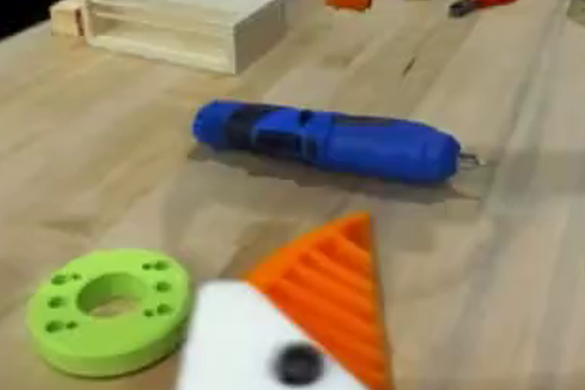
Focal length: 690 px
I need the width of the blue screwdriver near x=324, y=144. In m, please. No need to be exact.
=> roughly 0.05 m
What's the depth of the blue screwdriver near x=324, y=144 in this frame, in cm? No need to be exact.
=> Looks like 51 cm.
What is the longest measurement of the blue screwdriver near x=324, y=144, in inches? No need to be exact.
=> Around 8 in, longest side.
